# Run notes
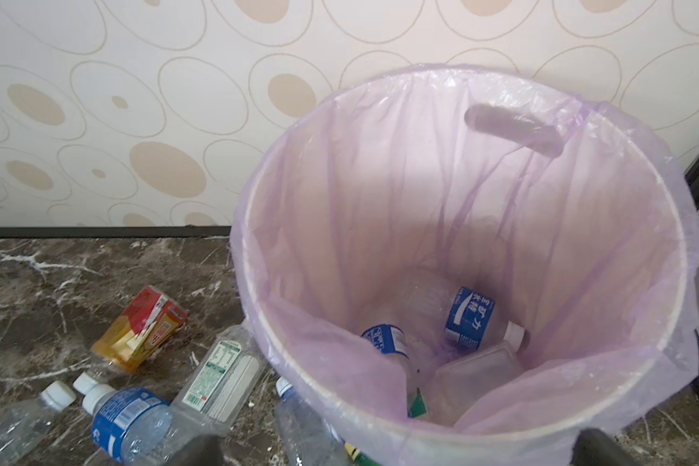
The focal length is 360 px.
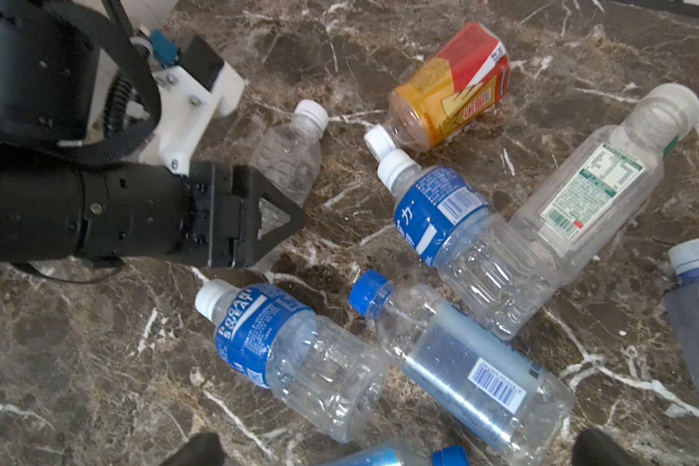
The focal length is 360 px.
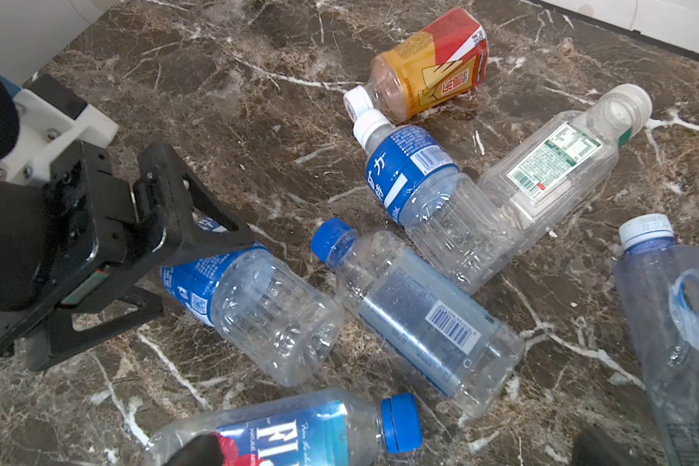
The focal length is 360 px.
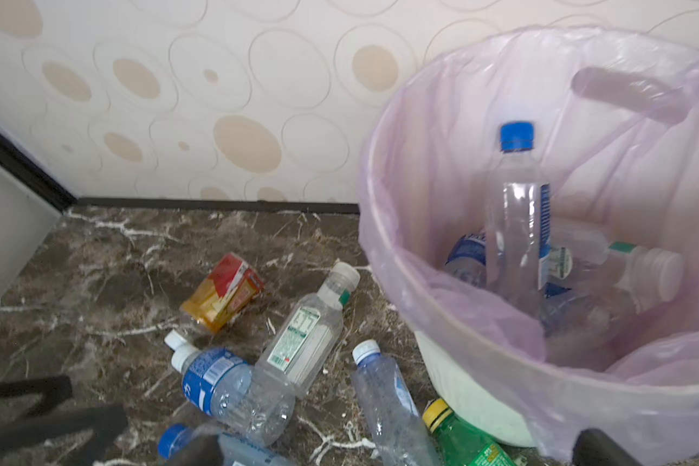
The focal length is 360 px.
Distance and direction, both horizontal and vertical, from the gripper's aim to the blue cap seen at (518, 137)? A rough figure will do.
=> Move the gripper 112 mm right and 19 mm up.
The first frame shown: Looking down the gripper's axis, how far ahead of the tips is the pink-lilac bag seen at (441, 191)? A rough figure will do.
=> That'd be 312 mm.
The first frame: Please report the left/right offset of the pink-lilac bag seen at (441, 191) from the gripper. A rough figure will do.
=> For the pink-lilac bag seen at (441, 191): 51 mm right.
